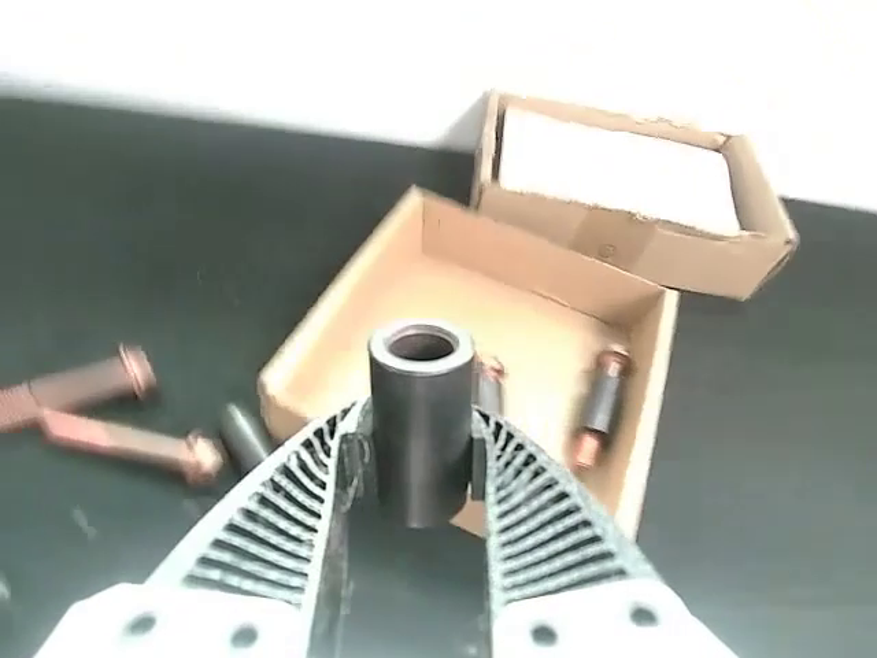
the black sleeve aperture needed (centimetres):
1.8
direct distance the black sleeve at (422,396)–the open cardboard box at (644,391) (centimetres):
20.6
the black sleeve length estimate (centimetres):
4.1
